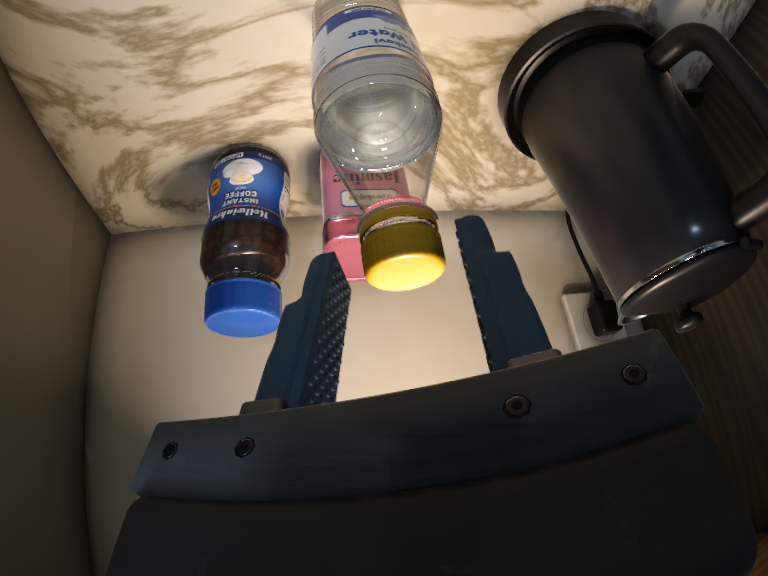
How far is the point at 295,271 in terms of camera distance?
43.0 centimetres

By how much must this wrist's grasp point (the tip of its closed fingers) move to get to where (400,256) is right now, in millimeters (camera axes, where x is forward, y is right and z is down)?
(-18, -1, 2)

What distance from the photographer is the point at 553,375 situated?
2.44 inches

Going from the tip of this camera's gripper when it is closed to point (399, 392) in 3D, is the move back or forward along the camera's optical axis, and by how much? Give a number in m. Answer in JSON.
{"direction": "back", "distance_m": 0.084}

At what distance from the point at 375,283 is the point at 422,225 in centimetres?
2.9

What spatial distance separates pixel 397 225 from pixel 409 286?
29 mm

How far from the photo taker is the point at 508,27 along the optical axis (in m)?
0.26

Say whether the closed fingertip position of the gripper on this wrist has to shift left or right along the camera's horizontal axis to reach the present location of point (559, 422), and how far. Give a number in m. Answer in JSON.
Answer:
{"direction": "right", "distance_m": 0.021}

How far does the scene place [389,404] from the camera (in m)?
0.07

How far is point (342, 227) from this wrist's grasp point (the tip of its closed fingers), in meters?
0.16

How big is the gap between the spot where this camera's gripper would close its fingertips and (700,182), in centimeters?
20.7

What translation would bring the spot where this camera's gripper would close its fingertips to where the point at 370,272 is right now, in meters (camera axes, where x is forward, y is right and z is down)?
(-0.010, -0.011, 0.007)

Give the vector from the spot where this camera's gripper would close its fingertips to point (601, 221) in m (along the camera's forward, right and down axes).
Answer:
(0.091, 0.144, -0.034)

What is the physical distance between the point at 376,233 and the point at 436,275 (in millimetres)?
29

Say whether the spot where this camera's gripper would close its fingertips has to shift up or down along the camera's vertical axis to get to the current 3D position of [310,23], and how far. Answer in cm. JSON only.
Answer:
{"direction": "up", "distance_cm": 18.1}

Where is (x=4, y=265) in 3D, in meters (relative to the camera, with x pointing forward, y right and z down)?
(0.221, -0.311, -0.018)

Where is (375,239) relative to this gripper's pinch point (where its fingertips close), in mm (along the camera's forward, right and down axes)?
(-12, -9, -5)

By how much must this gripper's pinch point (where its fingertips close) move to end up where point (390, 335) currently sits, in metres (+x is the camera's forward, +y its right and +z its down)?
(0.256, 0.000, 0.061)

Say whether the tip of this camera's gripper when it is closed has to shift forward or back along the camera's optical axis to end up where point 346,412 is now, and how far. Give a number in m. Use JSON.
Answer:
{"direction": "back", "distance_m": 0.084}

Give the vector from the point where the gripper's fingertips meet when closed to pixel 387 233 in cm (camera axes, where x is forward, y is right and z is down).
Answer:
(-1.5, -0.5, -0.7)
